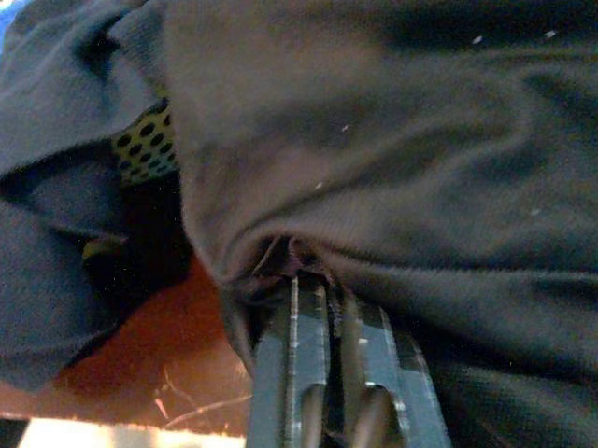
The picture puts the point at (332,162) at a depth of 0.079 meters.
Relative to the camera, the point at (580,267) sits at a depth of 0.069 meters.
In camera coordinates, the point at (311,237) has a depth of 0.077 meters.
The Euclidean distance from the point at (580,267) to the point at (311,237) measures 0.050 meters.
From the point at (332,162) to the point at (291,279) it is 0.029 meters.
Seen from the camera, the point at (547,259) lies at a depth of 0.068 meters.
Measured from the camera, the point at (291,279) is 0.089 meters away.
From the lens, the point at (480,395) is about 0.072 meters away.
